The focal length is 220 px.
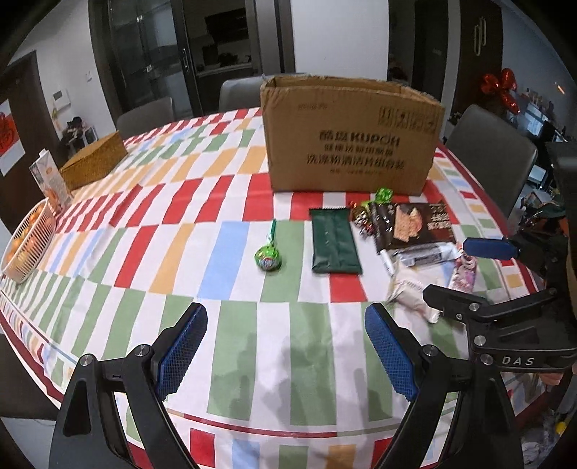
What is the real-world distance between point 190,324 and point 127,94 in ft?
7.106

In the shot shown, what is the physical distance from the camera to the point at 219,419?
0.452 feet

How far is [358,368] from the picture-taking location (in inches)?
6.40

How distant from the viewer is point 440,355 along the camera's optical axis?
0.211 ft

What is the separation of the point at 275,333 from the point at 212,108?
3777 millimetres

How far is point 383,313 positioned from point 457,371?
50 mm

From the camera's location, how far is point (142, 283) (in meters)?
0.233

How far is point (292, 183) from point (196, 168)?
0.716ft

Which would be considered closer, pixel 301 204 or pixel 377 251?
pixel 377 251

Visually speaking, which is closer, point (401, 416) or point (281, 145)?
point (401, 416)

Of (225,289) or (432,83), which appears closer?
(225,289)

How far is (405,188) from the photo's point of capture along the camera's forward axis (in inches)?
11.41

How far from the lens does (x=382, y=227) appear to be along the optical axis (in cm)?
23.9

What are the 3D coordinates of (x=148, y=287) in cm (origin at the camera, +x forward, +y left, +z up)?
(22.9, 16.8, -5.1)

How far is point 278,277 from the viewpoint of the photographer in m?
0.230

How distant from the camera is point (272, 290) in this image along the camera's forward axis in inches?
8.68

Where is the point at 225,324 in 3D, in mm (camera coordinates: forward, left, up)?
(199, 59, -77)
